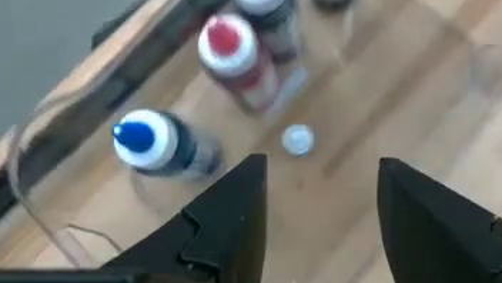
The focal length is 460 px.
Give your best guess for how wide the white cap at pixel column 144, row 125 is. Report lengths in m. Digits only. 0.031
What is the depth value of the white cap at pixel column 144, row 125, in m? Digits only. 0.219
